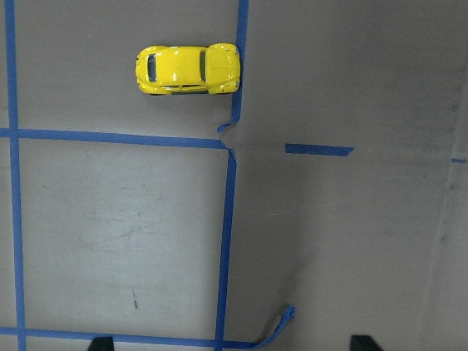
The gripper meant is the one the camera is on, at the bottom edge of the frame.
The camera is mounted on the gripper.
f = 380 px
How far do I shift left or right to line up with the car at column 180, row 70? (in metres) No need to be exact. Left by 0.04 metres
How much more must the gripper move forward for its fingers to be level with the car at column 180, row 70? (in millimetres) 231 millimetres
